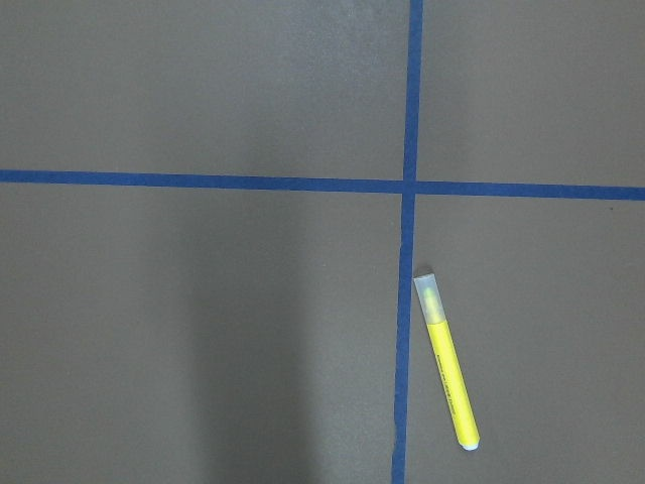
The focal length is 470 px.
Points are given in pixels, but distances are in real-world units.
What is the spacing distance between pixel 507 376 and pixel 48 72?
0.436m

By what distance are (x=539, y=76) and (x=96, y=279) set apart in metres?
0.382

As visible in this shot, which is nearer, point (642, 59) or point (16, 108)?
point (642, 59)

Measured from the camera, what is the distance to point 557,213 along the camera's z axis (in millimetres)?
356

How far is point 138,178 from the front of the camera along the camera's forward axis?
0.371m

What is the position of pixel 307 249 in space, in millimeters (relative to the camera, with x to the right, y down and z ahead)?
(-12, 7, 366)

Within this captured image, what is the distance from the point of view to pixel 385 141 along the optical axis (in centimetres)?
36.1

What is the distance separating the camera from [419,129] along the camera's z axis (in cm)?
36.0

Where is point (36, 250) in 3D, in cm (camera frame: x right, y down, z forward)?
(-23.2, 0.8, 37.6)

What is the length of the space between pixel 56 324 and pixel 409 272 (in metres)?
0.287

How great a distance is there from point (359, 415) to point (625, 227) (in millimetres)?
251

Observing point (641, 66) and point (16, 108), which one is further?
point (16, 108)

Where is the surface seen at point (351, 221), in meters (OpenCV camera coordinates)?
(0.022, -0.015, 0.364)

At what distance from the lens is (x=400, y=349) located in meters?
0.364

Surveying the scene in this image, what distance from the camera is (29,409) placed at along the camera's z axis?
378mm

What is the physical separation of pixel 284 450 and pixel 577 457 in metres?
0.228

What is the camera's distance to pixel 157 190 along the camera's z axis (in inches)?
14.59

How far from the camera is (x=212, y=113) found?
36.7 cm

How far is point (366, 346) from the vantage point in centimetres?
36.5

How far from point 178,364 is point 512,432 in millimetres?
267
